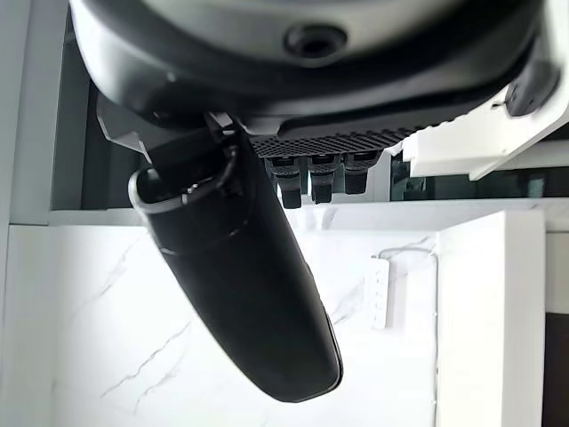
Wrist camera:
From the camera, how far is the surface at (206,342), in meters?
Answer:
Approx. 0.964 m.
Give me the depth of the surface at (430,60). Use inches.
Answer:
Approx. 1.8 in.
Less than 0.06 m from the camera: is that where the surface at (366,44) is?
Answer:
Yes.
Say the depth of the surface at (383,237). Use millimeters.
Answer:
Approx. 808 mm.
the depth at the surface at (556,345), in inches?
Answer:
Approx. 11.8 in.
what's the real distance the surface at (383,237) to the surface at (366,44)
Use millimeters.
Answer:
Approx. 820 mm.
